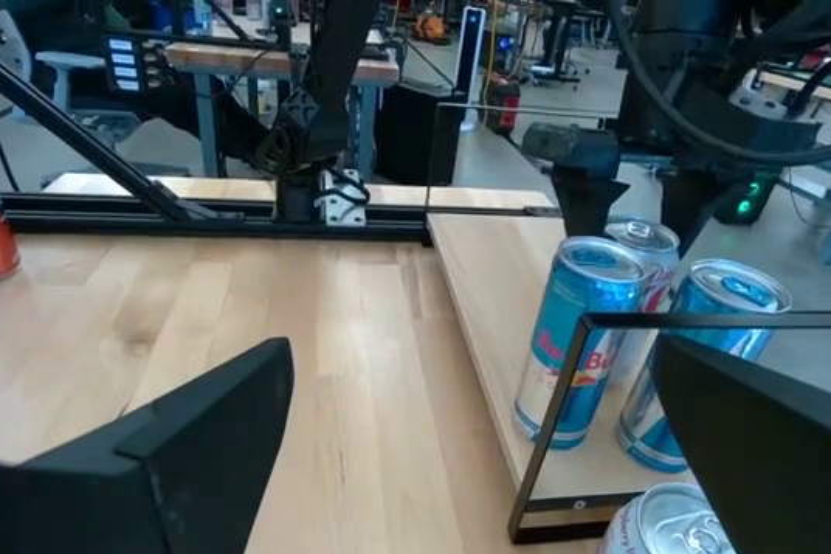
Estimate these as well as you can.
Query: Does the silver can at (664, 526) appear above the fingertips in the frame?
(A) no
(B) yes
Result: (A) no
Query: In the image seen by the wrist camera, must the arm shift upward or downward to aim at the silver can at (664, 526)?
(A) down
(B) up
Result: (A) down
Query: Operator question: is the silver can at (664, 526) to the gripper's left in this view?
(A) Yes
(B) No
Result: (B) No
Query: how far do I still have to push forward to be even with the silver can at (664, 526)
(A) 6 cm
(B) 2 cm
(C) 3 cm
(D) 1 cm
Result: (A) 6 cm
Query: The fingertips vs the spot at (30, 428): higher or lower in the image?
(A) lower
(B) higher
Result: (B) higher
